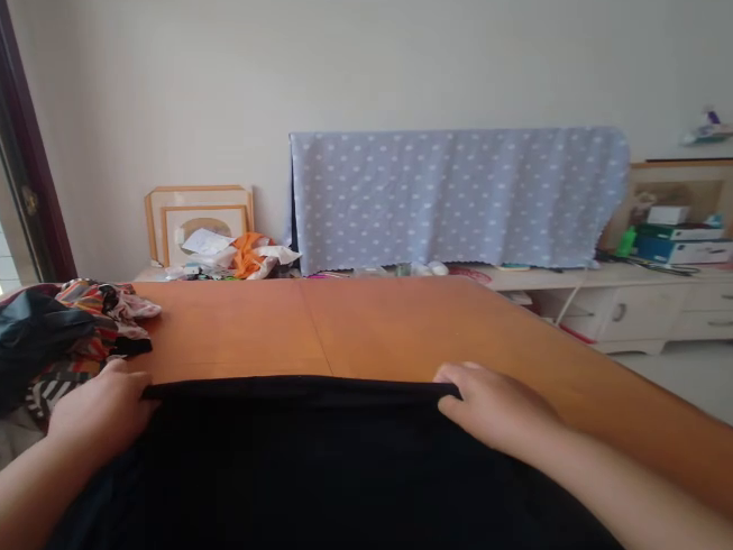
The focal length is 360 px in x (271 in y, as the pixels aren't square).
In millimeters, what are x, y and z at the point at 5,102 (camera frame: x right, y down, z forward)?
(-1144, -736, 792)

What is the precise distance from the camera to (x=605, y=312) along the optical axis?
2.055 meters

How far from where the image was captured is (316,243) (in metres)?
1.471

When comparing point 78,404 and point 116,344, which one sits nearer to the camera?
point 78,404

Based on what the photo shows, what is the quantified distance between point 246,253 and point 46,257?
32.18 inches

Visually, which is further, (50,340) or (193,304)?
(193,304)

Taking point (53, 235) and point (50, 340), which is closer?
point (50, 340)

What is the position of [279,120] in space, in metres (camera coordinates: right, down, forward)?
(-0.457, -1.128, 1.790)

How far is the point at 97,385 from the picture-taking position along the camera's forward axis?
329 mm

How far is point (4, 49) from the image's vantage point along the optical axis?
733 mm

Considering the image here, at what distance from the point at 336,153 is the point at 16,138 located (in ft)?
3.703

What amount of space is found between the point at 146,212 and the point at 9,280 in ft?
2.286

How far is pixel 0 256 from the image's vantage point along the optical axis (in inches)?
43.84

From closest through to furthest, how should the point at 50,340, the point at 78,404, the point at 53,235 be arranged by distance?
the point at 78,404 → the point at 50,340 → the point at 53,235

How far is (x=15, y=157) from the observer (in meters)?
0.880

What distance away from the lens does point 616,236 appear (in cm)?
228.7

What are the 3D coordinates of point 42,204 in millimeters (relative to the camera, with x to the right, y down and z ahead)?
(-1193, -335, 1027)

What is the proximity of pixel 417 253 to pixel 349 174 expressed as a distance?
556 millimetres

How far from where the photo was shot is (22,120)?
84.2cm

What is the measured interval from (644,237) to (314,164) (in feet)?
5.547

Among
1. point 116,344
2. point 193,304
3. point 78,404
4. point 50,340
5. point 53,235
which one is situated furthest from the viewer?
point 53,235

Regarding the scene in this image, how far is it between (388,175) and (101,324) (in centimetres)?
122.5

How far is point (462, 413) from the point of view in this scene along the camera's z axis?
432mm
